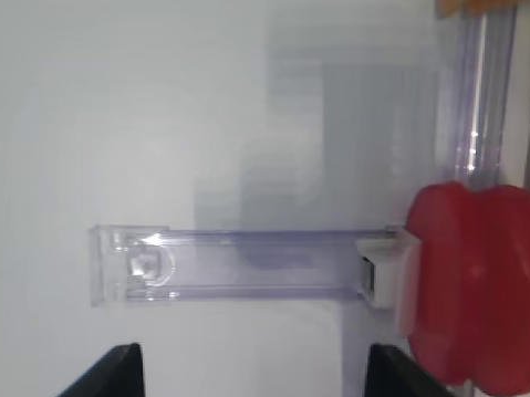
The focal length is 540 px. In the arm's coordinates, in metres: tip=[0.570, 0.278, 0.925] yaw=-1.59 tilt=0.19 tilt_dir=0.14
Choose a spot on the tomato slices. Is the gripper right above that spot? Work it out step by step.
Tomato slices: at (489, 290)
Spot straight below the gripper: (260, 244)
Error right in the image ≈ 0.079 m
Error up in the image ≈ -0.002 m
Image right, in the arm's axes = (cos(yaw), sin(yaw)) = (cos(-1.59), sin(-1.59)) = (-0.019, -1.000)
Image up, in the arm's axes = (-sin(yaw), cos(yaw)) = (1.000, -0.019)
Move = error right × image right + error up × image up = 0.079 × (-0.019, -1.000) + (-0.002) × (1.000, -0.019) = (-0.004, -0.079) m
New position = tip + move = (0.570, 0.278) + (-0.004, -0.079) = (0.566, 0.199) m
Distance to move = √((-0.004)² + (-0.079)²) = 0.079 m
Lined up (within 0.02 m)? 0.079 ≥ 0.02, so no
